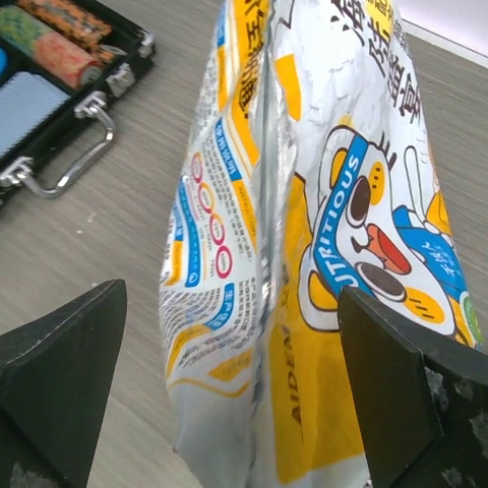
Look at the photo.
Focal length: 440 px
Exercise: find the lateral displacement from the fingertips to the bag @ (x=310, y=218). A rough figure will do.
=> For the bag @ (x=310, y=218): 3cm right.
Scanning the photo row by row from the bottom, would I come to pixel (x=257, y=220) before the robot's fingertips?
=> No.
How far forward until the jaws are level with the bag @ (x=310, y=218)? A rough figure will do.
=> Still 4cm.
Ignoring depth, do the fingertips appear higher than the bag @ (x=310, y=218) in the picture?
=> No.
